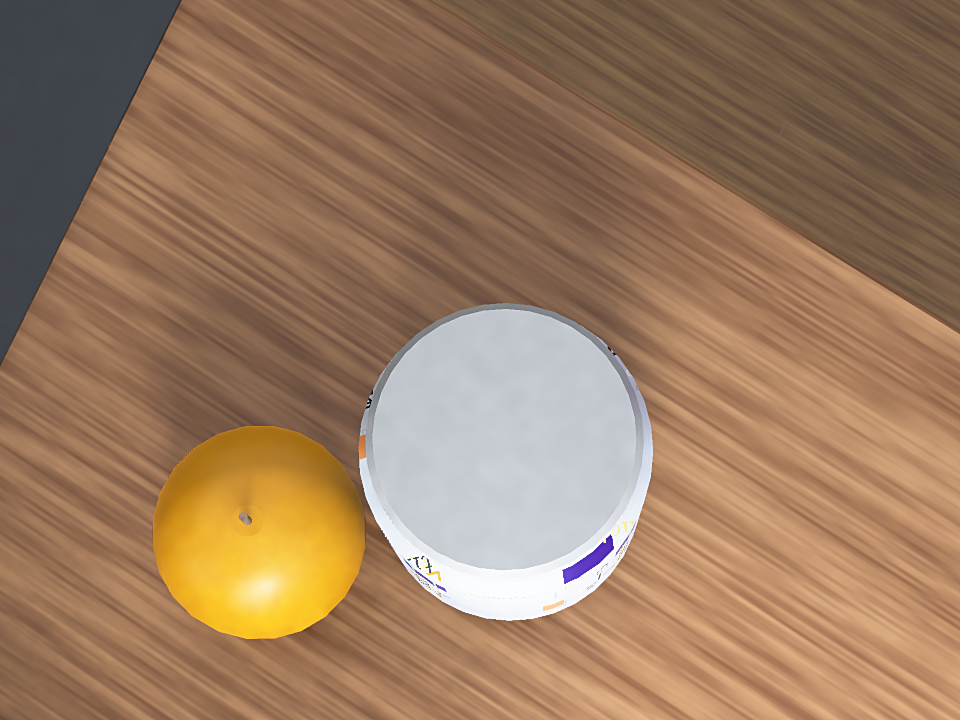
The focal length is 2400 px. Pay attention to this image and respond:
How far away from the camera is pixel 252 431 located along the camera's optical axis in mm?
692

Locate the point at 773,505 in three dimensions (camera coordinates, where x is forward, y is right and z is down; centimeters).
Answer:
(72.6, 8.9, 4.4)

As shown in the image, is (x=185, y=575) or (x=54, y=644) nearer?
(x=185, y=575)

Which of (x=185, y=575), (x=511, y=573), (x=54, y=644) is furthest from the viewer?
(x=54, y=644)

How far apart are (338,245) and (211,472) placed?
0.099m

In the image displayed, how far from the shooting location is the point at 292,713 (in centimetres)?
71.9

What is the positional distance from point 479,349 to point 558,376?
2.2 centimetres

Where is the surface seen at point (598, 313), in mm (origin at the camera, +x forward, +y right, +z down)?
(738, 36, -14)

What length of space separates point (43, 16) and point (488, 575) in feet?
0.848

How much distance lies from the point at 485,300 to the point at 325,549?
105mm

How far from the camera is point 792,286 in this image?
0.738m

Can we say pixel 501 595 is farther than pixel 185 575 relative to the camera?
No

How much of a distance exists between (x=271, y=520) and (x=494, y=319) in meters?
0.095

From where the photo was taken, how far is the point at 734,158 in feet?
4.890

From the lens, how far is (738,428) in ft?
2.397

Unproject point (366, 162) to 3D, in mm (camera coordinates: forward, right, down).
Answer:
(749, -35, -62)

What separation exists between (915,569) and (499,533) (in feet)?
0.542

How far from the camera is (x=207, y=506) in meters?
0.675

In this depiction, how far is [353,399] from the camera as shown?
73.6 cm

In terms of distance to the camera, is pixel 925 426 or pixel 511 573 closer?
pixel 511 573

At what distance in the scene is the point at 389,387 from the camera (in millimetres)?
624

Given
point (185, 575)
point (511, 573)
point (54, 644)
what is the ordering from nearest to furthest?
point (511, 573)
point (185, 575)
point (54, 644)

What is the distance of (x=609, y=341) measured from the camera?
2.417ft
